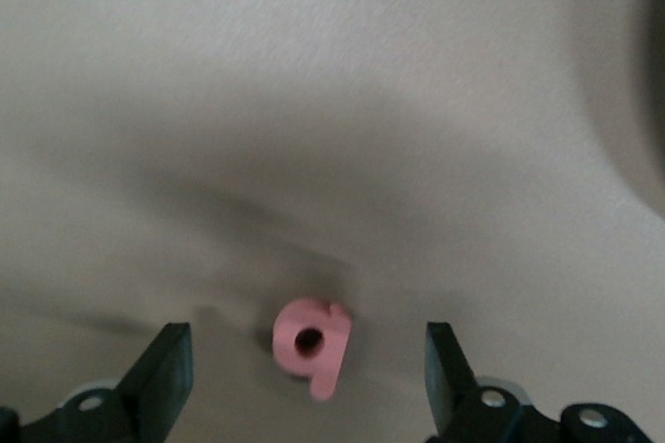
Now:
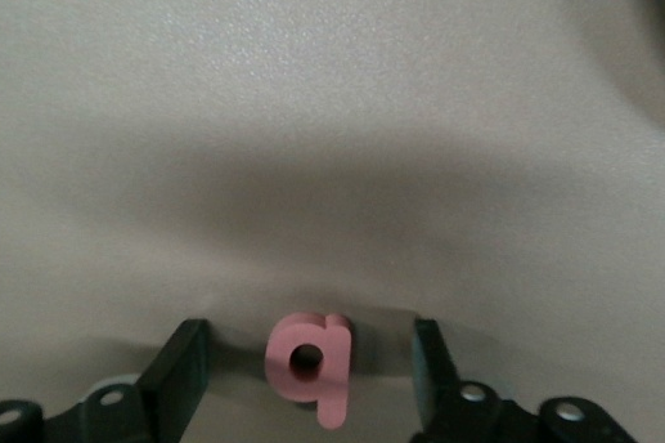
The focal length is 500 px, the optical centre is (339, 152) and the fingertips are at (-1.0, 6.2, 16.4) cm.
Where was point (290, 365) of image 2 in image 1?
[294, 344]
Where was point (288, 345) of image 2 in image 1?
[294, 327]
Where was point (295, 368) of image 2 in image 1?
[298, 347]
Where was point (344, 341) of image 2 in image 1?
[344, 328]
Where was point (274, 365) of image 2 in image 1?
[281, 342]
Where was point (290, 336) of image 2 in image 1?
[296, 320]
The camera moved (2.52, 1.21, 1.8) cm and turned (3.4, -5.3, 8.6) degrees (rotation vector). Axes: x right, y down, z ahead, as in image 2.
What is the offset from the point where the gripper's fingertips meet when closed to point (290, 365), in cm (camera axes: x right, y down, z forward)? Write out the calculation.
Same point in image 1: (294, 344)
Lens distortion: small
Without the rotation = (294, 344) rotated by (-3.4, 5.3, -8.6) degrees = (372, 380)
Disparity in x = 372 - 290 = 82 px
Pixels from centre = 372 - 339 = 33 px
Depth = (focal length × move right - pixels from centre × move ahead) / disparity = (500 × 2.52 - 33 × 1.8) / 82 = (1260 - 59.4) / 82 = 1200.6 / 82 = 14.6 cm
Right of the camera = (x - centre x) × depth / focal length = (290 - 339) × 14.6 / 500 = -1.4 cm
Down from the camera = (y - centre y) × depth / focal length = (365 - 152) × 14.6 / 500 = 6.2 cm
From the fingertips = (right, down, depth) - fingertips = (-1.4, 6.2, 14.6) - (-1.0, 6.2, 16.4) = (-0.4, 0.0, -1.8) cm
Between the fingers? yes
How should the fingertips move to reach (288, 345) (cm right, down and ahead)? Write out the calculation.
Same point in image 1: (294, 327)
Lens distortion: small
Without the rotation = (294, 327) rotated by (-3.4, 5.3, -8.6) degrees = (369, 362)
Disparity in x = 369 - 288 = 81 px
Pixels from centre = 369 - 339 = 30 px
Depth = (focal length × move right - pixels from centre × move ahead) / disparity = (500 × 2.52 - 30 × 1.8) / 81 = (1260 - 54) / 81 = 1206 / 81 = 14.9 cm
Right of the camera = (x - centre x) × depth / focal length = (288 - 339) × 14.9 / 500 = -1.5 cm
Down from the camera = (y - centre y) × depth / focal length = (345 - 152) × 14.9 / 500 = 5.8 cm
From the fingertips = (right, down, depth) - fingertips = (-1.5, 5.8, 14.9) - (-1.0, 6.2, 16.4) = (-0.5, -0.4, -1.5) cm
Between the fingers? yes
